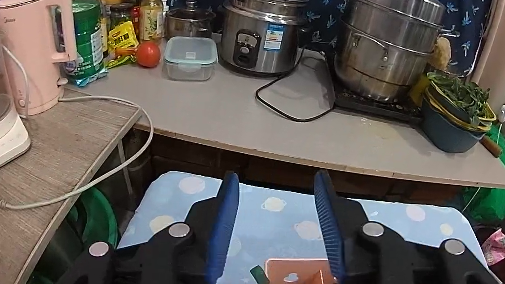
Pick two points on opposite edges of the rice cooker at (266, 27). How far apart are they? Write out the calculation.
True size ≈ 23.4 cm
Opposite edges: (223, 22), (303, 32)
Size in pixels = √((303 - 223)² + (32 - 22)²) = 81 px
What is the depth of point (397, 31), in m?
0.626
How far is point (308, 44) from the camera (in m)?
1.098
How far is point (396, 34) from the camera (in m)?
0.630
